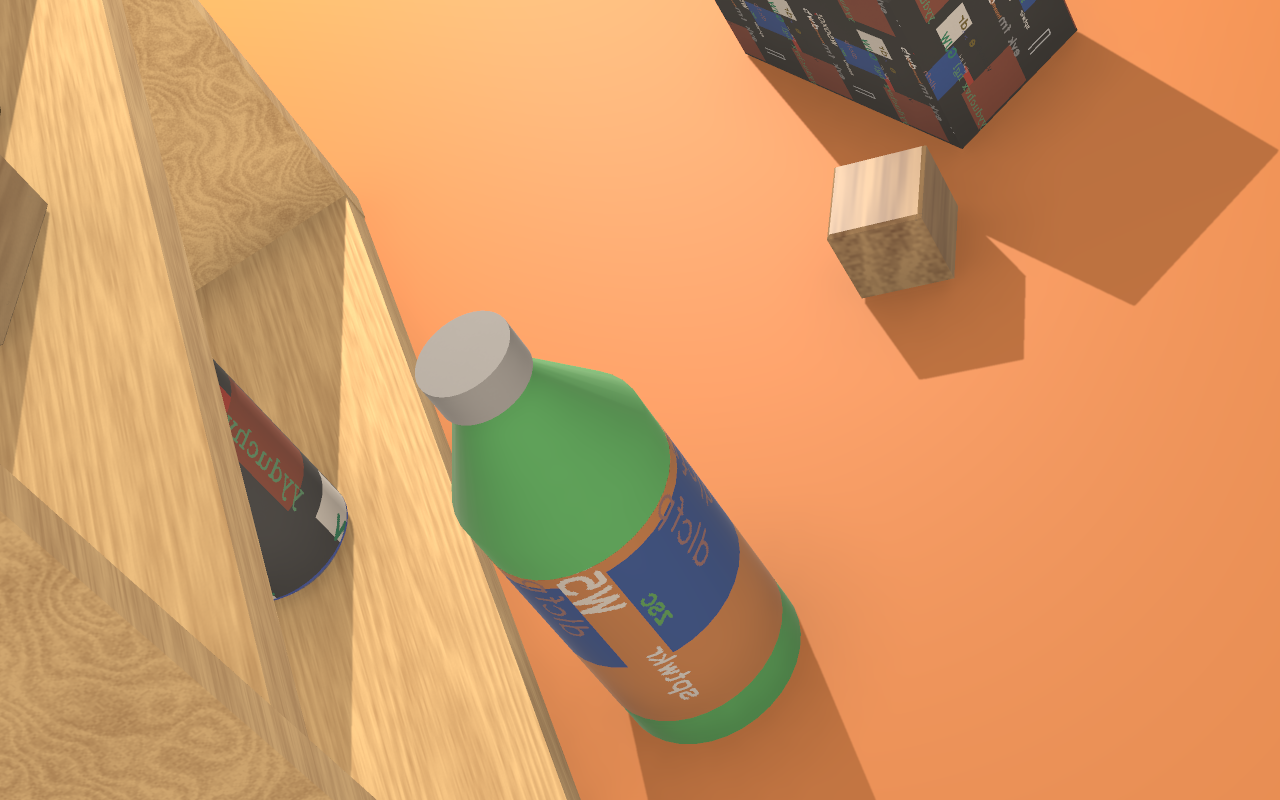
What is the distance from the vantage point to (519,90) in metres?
0.936

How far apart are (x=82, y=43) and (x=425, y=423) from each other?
0.195m

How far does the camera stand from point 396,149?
0.951m

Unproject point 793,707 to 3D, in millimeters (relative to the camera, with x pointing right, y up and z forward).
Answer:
(48, -96, 664)

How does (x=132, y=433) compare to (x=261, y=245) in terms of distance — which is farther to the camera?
(x=261, y=245)

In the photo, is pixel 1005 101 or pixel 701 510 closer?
pixel 701 510

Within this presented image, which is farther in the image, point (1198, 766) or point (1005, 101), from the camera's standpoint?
point (1005, 101)

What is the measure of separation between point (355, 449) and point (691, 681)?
8.57 inches

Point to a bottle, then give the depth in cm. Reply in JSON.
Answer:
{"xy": [609, 533], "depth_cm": 59.8}

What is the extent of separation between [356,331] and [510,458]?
284 millimetres

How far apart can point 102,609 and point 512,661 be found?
1.012 feet

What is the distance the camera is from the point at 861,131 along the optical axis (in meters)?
0.815

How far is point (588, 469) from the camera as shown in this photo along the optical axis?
1.937ft

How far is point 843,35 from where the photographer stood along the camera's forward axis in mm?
784

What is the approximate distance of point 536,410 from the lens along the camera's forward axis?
58.6 centimetres

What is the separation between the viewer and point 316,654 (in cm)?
75.3

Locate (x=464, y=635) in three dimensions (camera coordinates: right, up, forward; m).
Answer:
(-0.060, -0.080, 0.726)

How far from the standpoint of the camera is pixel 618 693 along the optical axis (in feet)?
2.168
